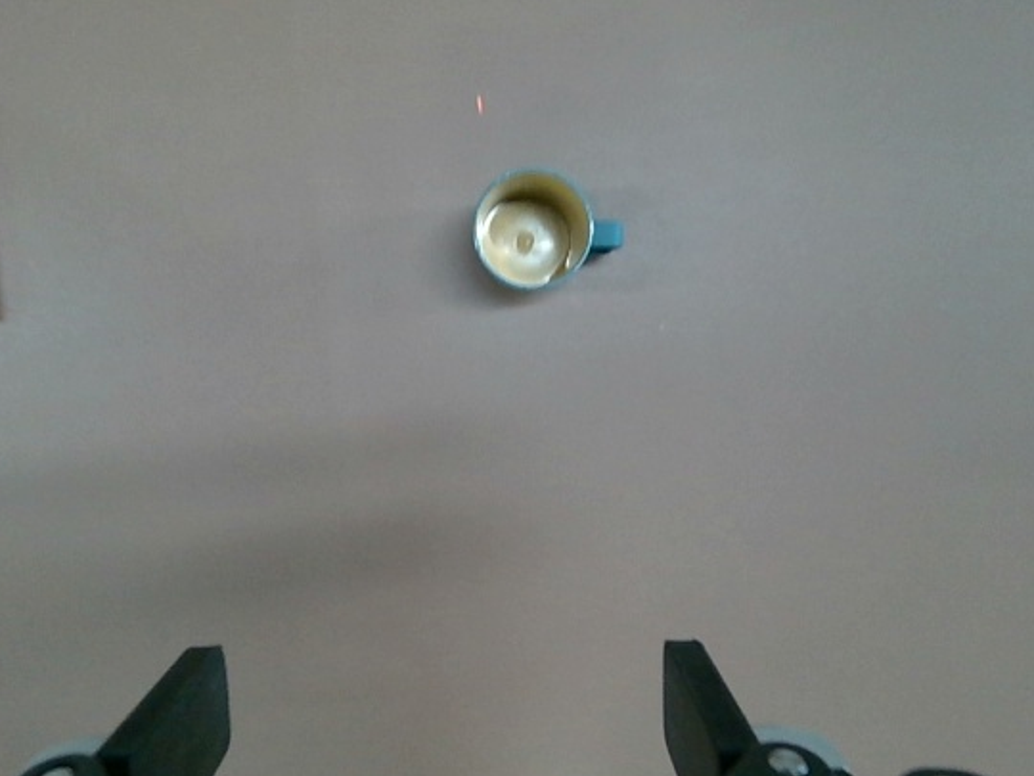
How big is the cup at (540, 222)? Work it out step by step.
Actual size ≈ 9.3 cm
Endpoints: (481, 258), (584, 197)
Apparent size = √((584 − 481)² + (258 − 197)²) = 120 px
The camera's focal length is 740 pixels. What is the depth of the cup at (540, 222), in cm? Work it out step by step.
Distance from the camera = focal length × actual size / apparent size = 740 × 9.3 / 120 = 57.4 cm
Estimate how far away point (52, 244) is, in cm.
59.8
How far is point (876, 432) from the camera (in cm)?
60.7
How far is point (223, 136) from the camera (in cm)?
59.3
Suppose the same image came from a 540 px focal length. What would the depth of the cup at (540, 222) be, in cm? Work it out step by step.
Distance from the camera = focal length × actual size / apparent size = 540 × 9.3 / 120 = 41.9 cm
